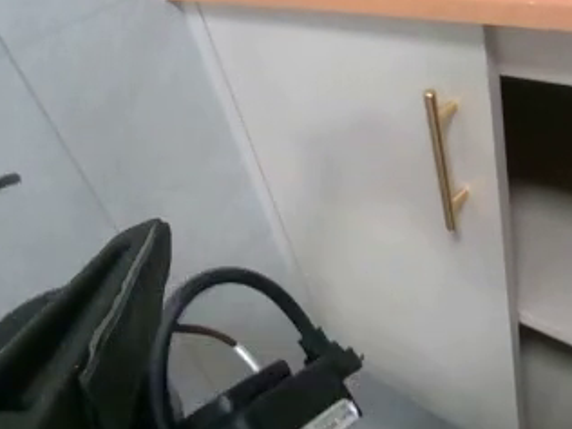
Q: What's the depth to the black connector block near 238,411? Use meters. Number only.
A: 0.176
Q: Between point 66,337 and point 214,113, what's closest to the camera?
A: point 66,337
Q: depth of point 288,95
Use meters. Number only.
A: 0.691
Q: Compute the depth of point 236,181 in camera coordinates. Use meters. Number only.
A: 0.880
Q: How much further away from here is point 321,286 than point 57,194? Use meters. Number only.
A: 0.225
